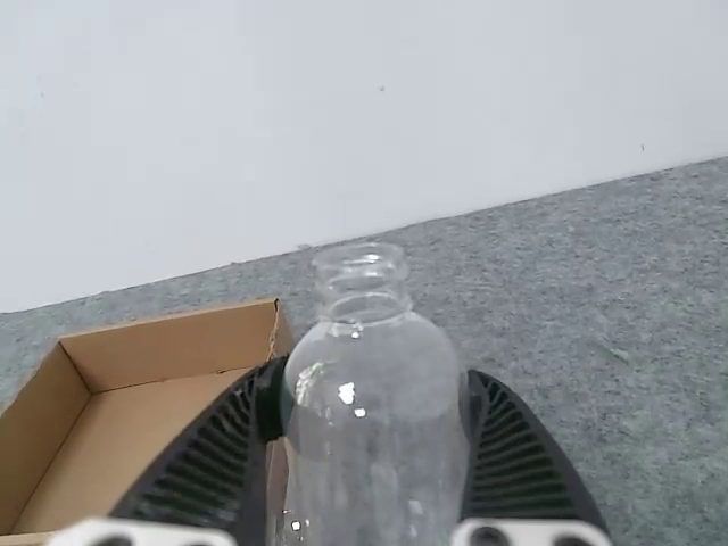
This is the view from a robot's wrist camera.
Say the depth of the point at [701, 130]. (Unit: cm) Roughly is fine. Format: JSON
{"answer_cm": 45}
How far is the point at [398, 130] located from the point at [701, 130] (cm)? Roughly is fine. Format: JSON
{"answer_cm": 27}
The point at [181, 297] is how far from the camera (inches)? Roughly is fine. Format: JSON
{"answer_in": 18}
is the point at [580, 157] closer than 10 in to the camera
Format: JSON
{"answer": false}
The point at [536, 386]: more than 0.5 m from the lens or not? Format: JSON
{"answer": false}
